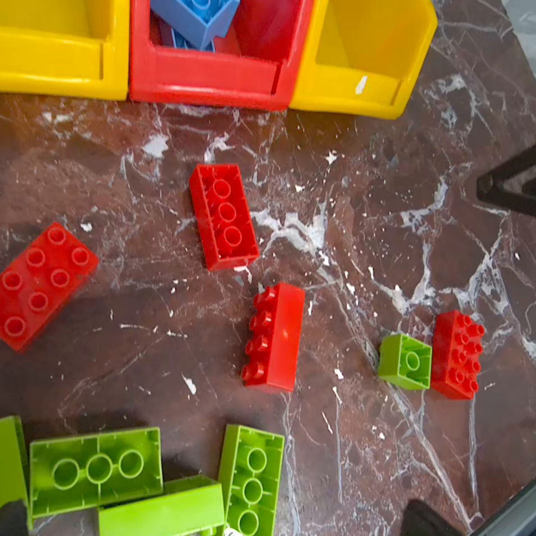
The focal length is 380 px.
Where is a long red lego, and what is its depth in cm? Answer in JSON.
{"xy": [27, 295], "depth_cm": 19.9}
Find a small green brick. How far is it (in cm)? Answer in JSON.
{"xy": [404, 370], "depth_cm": 28.6}
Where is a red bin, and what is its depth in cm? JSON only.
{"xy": [247, 76], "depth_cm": 26.1}
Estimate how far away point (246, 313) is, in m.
0.268
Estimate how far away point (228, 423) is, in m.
0.245
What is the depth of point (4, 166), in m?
0.227
